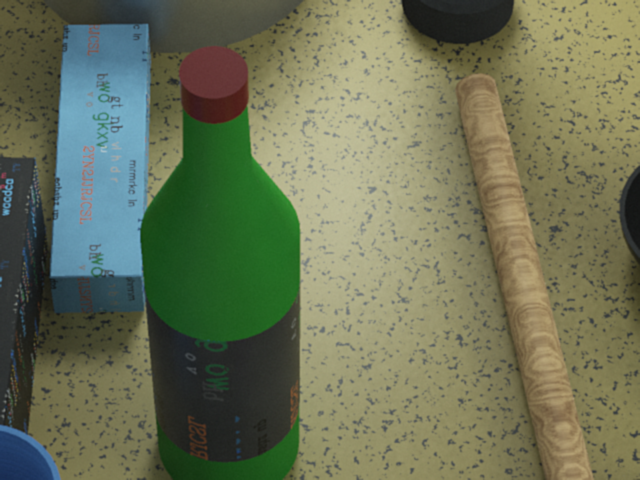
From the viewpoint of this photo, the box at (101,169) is 130 centimeters away.
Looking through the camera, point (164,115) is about 137 centimeters away.
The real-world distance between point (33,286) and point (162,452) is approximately 12 centimeters.
